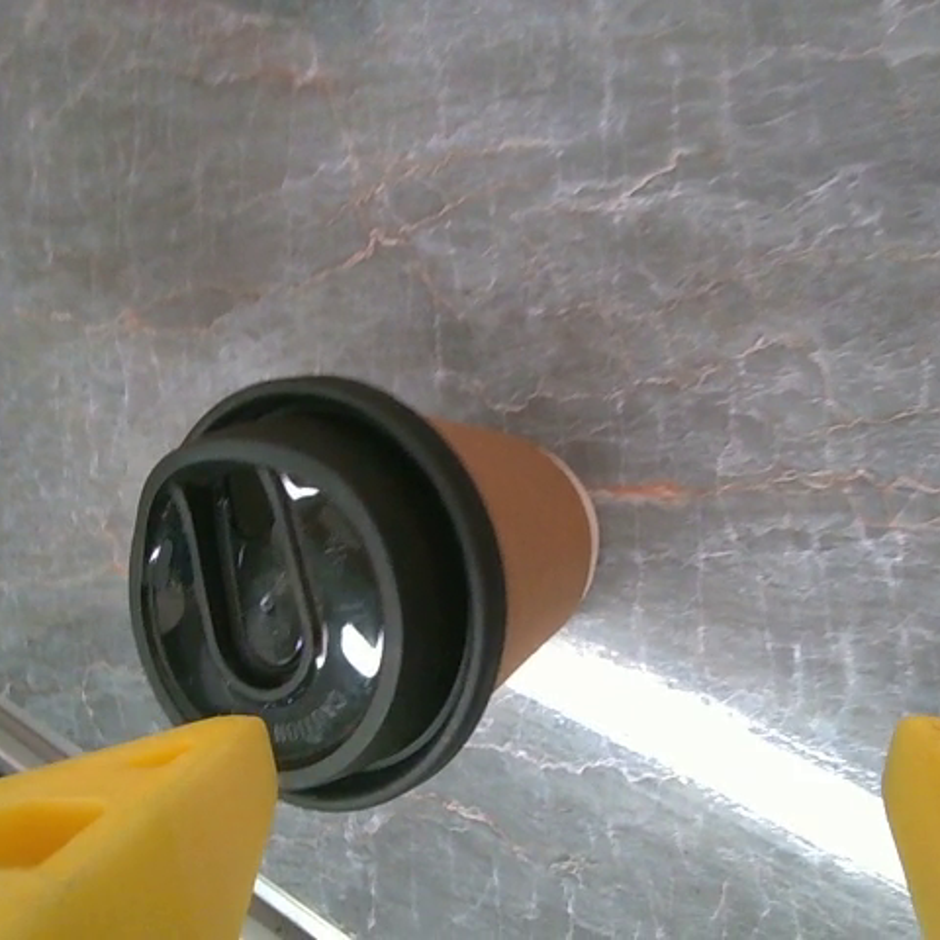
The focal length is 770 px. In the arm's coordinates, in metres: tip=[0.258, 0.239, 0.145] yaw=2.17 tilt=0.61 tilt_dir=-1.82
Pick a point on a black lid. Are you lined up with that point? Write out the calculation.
Black lid: pixel (318, 568)
Going straight down, the gripper lands at: (773, 586)
Error right in the picture ≈ -0.063 m
Error up in the picture ≈ 0.015 m
Picture right, in the arm's axes = (cos(yaw), sin(yaw)) = (cos(2.17), sin(2.17)) = (-0.564, 0.826)
Picture up, in the arm's axes = (-sin(yaw), cos(yaw)) = (-0.826, -0.564)
Move = error right × picture right + error up × picture up = -0.063 × (-0.564, 0.826) + 0.015 × (-0.826, -0.564) = (0.023, -0.060) m
New position = tip + move = (0.258, 0.239) + (0.023, -0.060) = (0.281, 0.179) m
Distance to move = √(0.023² + (-0.060)²) = 0.064 m
Lined up (within 0.02 m)? 0.064 ≥ 0.02, so no
